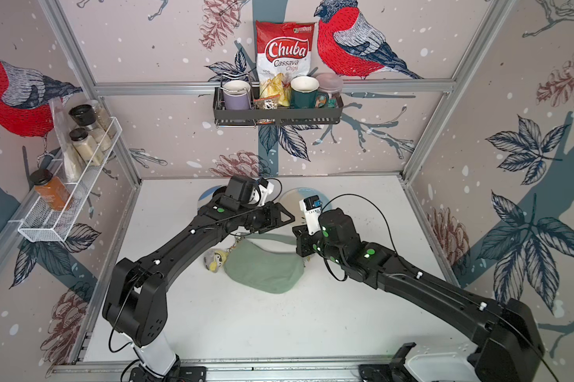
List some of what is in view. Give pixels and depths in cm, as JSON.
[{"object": "pink lidded jar", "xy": [331, 84], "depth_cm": 86.0}, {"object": "green mug", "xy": [305, 91], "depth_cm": 81.2}]
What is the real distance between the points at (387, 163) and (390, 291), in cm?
84.7
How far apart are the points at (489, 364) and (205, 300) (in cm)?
69.3
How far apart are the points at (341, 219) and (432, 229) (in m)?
0.730
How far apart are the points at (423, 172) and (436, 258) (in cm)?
36.9
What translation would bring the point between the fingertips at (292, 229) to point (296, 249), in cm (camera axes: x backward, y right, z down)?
7.9, -0.1, 4.2
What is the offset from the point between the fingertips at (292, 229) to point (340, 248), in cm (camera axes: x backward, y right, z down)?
20.9, 7.3, 1.8
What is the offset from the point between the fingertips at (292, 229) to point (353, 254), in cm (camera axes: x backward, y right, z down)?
19.4, 10.6, 3.4
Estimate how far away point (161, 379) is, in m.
0.625
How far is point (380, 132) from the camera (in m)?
1.151
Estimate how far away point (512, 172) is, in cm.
76.3
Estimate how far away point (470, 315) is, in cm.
44.1
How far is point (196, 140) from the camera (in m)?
1.151
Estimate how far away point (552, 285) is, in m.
0.668
